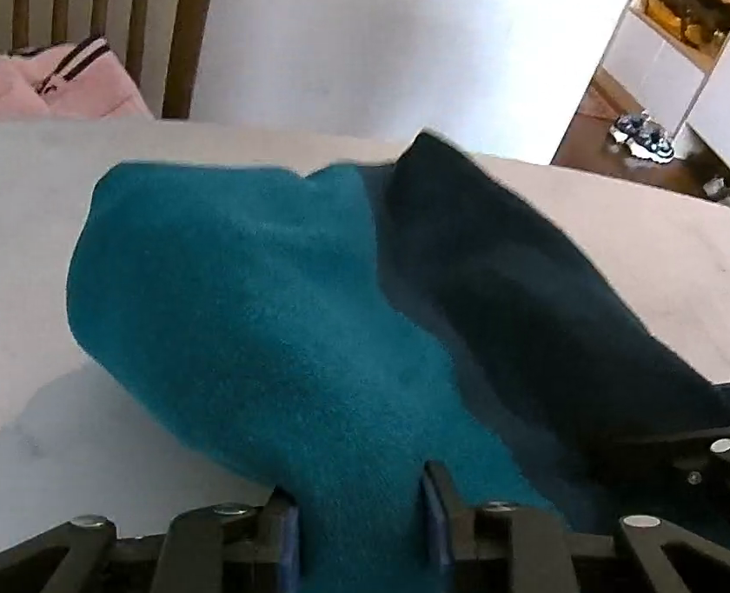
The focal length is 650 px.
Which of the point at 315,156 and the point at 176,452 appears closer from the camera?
the point at 176,452

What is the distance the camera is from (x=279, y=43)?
0.890 m

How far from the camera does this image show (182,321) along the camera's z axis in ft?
0.430

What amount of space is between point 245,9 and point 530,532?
2.901ft

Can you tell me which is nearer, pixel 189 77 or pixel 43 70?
pixel 43 70

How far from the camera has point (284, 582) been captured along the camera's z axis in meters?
0.092

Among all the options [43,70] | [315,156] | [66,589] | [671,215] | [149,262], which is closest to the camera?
[66,589]

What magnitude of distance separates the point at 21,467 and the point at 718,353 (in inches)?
12.83

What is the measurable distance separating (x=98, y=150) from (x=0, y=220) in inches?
2.56

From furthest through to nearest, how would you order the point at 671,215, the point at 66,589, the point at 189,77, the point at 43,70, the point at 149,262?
1. the point at 189,77
2. the point at 43,70
3. the point at 671,215
4. the point at 149,262
5. the point at 66,589

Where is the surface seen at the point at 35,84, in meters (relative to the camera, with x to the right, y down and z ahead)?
(-0.325, -0.211, 0.557)

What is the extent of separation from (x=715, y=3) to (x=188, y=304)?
2904mm

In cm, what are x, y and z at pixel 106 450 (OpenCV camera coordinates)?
(-8.0, 4.7, 18.6)

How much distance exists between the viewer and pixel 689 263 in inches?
14.49

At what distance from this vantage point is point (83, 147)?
28.4 cm

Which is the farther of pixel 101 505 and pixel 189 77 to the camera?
pixel 189 77

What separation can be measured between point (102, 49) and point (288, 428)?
62.9 centimetres

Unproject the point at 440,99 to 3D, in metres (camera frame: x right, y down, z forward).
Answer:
(0.126, -0.334, 1.062)

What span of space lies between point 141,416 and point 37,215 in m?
0.108

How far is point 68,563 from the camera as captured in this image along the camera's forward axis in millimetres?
77

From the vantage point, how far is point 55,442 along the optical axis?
18.2 cm

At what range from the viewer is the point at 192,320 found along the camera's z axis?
0.429 ft

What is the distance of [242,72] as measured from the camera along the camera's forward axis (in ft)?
2.978
